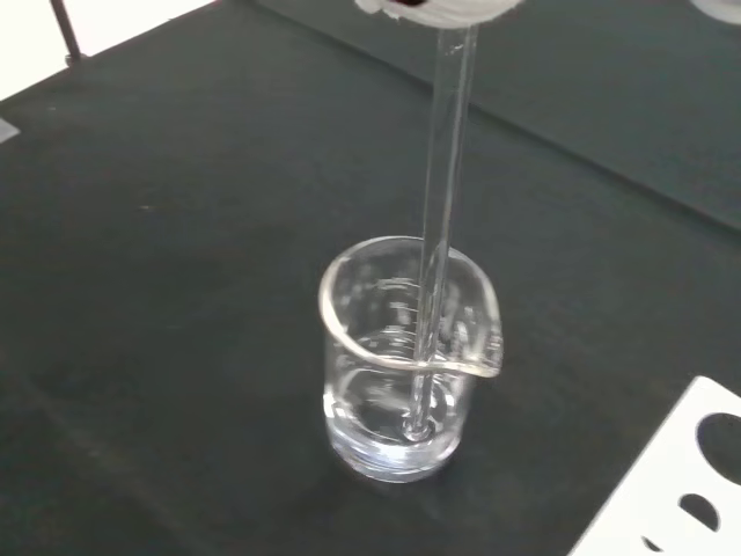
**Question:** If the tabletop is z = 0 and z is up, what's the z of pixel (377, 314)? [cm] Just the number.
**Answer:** 5.5

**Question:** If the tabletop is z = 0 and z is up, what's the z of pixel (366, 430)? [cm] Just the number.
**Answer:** 4.1

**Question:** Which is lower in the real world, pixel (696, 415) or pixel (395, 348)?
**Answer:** pixel (395, 348)

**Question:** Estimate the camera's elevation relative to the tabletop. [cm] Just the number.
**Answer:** 30.2

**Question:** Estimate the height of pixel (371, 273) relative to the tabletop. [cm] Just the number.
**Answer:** 8.2

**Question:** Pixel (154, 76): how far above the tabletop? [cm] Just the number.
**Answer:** 0.0

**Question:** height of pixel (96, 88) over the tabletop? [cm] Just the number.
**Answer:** 0.0

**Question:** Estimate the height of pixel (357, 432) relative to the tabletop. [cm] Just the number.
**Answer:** 3.6

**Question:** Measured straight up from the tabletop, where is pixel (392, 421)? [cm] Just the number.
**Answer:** 5.2

